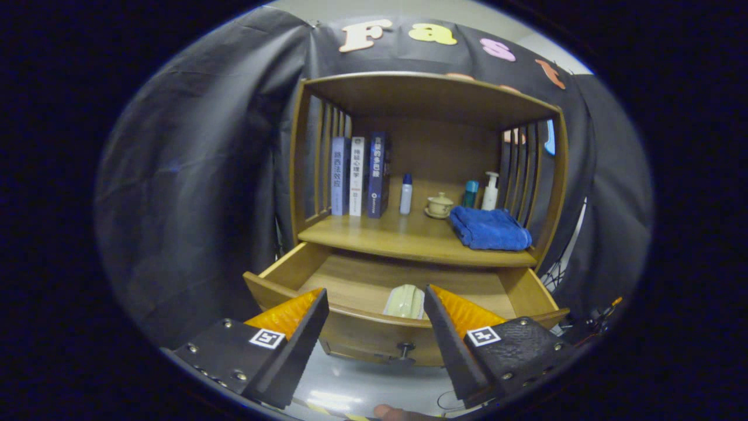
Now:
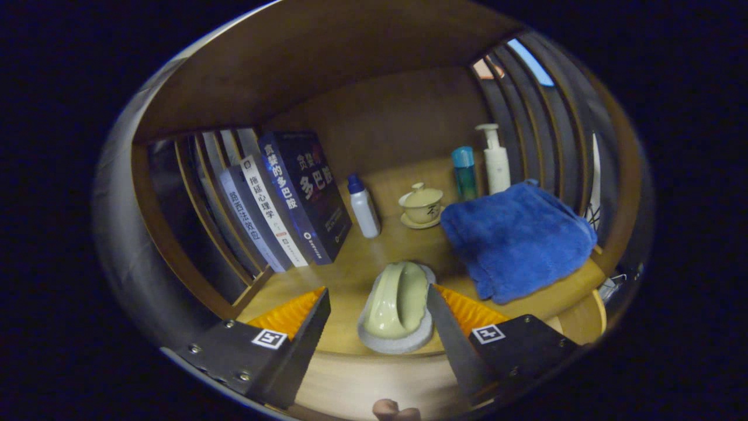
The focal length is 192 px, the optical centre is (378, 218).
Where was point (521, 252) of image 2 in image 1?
[486, 225]
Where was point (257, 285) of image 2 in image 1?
[321, 216]
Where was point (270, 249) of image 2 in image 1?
[341, 196]
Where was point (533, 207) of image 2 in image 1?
[500, 219]
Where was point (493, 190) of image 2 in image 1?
[482, 209]
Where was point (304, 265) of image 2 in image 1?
[356, 215]
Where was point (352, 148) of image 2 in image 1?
[410, 159]
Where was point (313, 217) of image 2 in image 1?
[381, 187]
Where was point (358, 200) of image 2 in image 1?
[406, 189]
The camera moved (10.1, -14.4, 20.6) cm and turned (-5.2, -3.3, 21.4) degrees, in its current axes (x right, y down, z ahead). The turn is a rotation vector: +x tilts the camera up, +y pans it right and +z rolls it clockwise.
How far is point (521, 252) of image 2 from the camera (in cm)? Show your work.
Match in image 1: (486, 225)
Lens distortion: too large to triangulate
Estimated depth ≈ 14.8 cm
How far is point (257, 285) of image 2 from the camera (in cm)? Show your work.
Match in image 1: (321, 216)
Lens distortion: too large to triangulate
Estimated depth ≈ 28.7 cm
